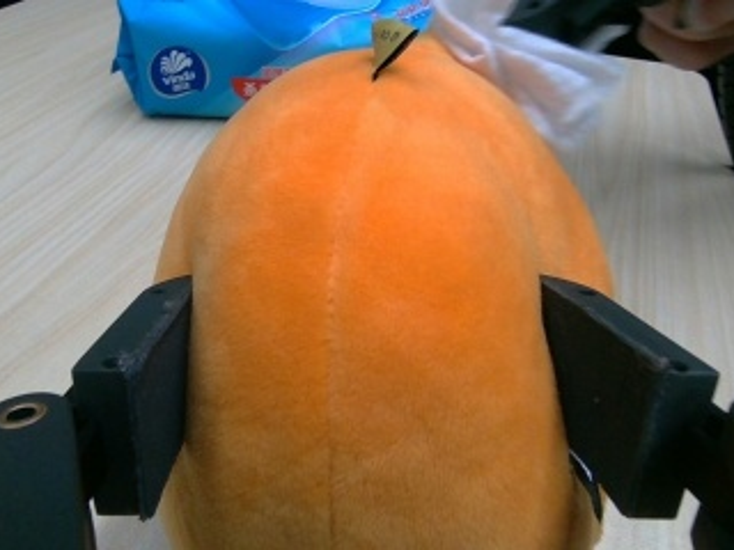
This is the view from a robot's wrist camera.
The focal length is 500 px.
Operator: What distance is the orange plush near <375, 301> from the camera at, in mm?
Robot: Roughly 67mm.
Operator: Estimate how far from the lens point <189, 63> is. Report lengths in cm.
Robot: Roughly 27.3cm.
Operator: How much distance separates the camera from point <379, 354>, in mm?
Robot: Roughly 66mm.
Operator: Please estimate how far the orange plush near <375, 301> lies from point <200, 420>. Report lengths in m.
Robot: Roughly 0.032m.
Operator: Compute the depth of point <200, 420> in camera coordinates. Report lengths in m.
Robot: Roughly 0.072m.
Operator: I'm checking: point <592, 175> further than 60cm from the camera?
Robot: No.
